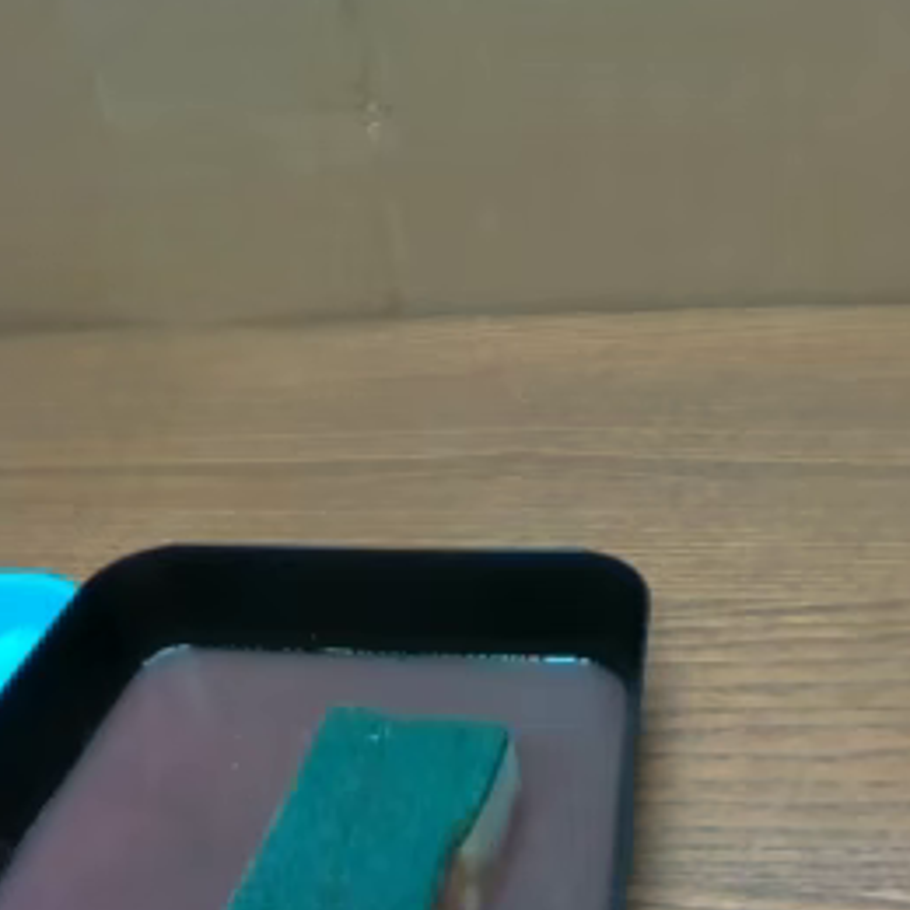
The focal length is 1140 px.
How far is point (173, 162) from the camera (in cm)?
63.8
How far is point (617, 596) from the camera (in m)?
0.352
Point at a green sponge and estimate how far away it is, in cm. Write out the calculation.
Position in the image: (355, 904)
Endpoints: (273, 828), (476, 906)
Apparent size = sqrt((476 - 273)**2 + (906 - 828)**2) = 217 px
Physical size ~ 5.5 cm
Distance from the camera = focal length * physical size / apparent size = 1140 * 5.5 / 217 = 28.9 cm
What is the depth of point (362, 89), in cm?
60.1
